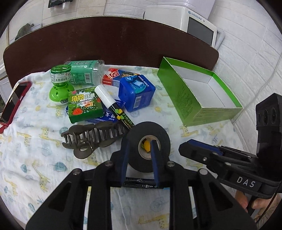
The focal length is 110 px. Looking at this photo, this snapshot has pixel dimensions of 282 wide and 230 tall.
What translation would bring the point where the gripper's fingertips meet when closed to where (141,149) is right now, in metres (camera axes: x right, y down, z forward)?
(0.000, 0.019, 0.035)

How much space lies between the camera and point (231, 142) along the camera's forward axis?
23.8 centimetres

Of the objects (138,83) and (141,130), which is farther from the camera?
(138,83)

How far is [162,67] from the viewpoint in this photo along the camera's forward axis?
1.000 feet

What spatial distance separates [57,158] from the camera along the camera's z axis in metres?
0.128

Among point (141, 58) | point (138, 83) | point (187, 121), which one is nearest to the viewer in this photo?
point (138, 83)

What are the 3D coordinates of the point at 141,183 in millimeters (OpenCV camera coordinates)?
(0, 94, 129)

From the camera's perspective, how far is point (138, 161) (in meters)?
0.138

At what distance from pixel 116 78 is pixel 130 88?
0.302 feet

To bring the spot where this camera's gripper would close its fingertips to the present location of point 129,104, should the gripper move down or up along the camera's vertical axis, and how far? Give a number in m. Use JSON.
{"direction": "up", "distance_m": 0.056}

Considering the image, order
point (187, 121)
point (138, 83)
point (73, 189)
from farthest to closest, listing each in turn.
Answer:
point (187, 121) → point (138, 83) → point (73, 189)

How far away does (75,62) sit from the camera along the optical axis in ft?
0.682

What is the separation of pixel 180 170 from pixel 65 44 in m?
0.345

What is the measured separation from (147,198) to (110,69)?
0.312 m

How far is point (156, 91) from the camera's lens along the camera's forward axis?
28.7 cm

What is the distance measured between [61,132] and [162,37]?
0.344 metres

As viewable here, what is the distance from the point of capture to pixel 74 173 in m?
0.063

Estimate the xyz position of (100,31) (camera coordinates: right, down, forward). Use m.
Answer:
(-0.103, -0.213, 0.197)

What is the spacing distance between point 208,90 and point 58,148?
1.714 feet

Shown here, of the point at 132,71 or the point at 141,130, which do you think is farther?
the point at 132,71

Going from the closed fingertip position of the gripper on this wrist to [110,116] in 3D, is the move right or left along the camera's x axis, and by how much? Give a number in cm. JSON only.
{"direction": "left", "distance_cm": 5.2}

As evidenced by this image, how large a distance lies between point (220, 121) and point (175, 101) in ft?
0.583

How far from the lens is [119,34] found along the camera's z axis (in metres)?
0.220

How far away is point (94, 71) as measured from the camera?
0.210 meters

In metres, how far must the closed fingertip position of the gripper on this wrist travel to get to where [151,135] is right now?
0.027

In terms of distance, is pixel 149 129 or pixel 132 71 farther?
pixel 132 71

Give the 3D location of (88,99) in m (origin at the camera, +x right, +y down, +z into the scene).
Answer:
(-0.093, -0.029, 0.171)
